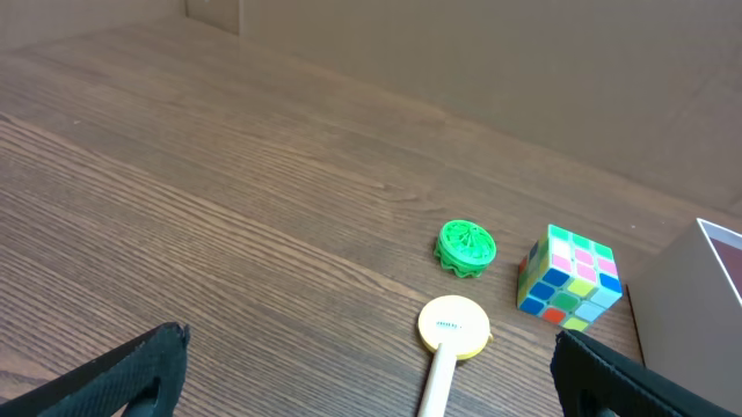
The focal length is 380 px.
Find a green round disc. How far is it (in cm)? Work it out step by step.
Position in the image: (465, 248)
Endpoints: (439, 235), (490, 262)
Size in pixels = sqrt((490 - 439)^2 + (262 - 235)^2) = 58 px
True size: about 4.9 cm
Depth = focal length * true size / size in pixels = 380 * 4.9 / 58 = 32.1 cm
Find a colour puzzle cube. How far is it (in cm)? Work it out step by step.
Position in the image: (570, 290)
Endpoints: (522, 260), (616, 300)
Size in pixels = sqrt((616 - 522)^2 + (300 - 260)^2) = 102 px
True size: about 7.9 cm
Depth = focal length * true size / size in pixels = 380 * 7.9 / 102 = 29.4 cm
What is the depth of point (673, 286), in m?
0.306
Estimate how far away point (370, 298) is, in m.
0.294
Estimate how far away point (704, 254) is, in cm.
28.8
